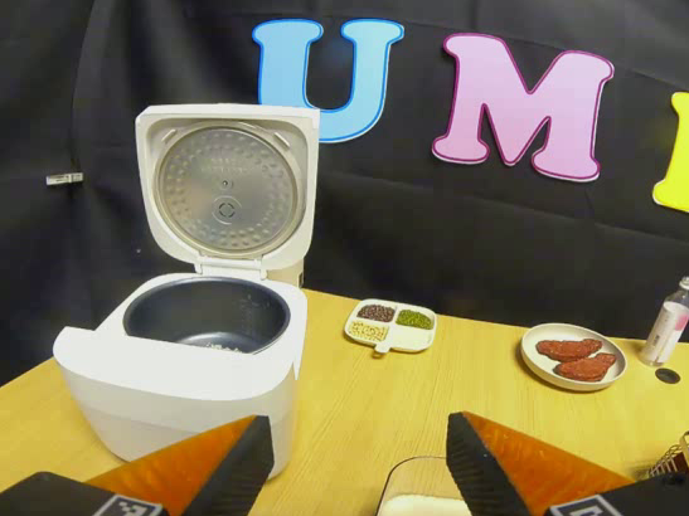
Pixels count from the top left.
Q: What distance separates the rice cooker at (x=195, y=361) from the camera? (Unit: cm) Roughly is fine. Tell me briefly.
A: It's 31 cm away.
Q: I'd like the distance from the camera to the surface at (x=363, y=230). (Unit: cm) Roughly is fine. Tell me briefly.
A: Close to 86 cm.
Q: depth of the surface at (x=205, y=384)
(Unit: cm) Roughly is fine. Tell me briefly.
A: Close to 29 cm.
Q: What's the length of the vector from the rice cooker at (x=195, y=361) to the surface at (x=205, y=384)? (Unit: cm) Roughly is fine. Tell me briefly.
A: 3 cm
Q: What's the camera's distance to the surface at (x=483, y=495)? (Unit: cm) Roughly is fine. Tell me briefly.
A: 10 cm.
